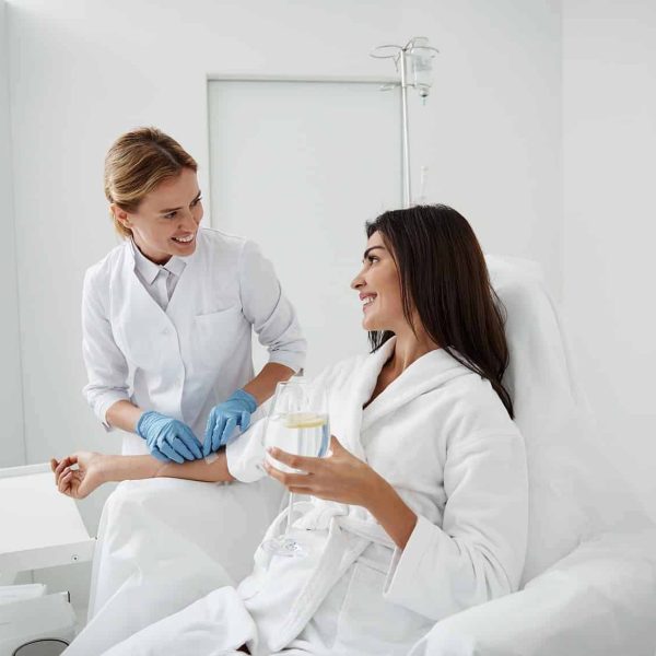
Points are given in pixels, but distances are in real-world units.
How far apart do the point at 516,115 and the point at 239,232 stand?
136cm

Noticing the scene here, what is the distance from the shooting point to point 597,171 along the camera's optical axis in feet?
11.5

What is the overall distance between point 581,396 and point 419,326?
0.33 m

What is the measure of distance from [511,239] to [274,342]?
6.60 ft

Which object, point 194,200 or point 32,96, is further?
point 32,96

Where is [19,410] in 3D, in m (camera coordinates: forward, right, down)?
(3.34, -1.26, 0.34)

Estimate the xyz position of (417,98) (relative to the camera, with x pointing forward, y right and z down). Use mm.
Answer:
(3637, 395, -1015)

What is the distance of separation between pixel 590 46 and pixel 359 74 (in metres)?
1.00

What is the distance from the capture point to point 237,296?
1.97m

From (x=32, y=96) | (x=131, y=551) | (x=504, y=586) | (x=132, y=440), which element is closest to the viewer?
(x=504, y=586)

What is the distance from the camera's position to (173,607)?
163cm

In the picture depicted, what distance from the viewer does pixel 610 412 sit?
3490 millimetres

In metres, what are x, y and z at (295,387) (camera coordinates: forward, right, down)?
(1.16, -0.05, 0.08)

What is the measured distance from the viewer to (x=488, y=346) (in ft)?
4.99

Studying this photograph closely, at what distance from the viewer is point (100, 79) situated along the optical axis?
11.0 ft

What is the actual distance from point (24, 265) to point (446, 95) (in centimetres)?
195

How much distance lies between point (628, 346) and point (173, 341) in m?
2.10

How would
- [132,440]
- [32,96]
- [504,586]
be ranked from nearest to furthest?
[504,586] < [132,440] < [32,96]

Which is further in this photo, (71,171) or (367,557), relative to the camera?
(71,171)

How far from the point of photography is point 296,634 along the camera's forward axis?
4.47ft

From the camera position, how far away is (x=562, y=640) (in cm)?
116

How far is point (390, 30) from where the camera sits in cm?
355
